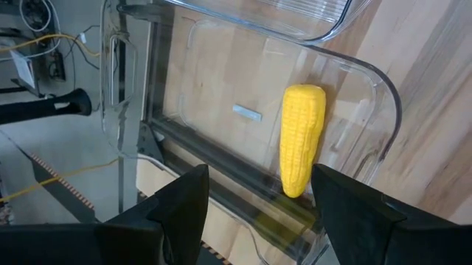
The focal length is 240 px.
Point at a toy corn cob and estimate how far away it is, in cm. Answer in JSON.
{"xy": [302, 138], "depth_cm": 23.3}
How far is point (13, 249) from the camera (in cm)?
3.6
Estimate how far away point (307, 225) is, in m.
0.268
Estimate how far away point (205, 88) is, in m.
0.314
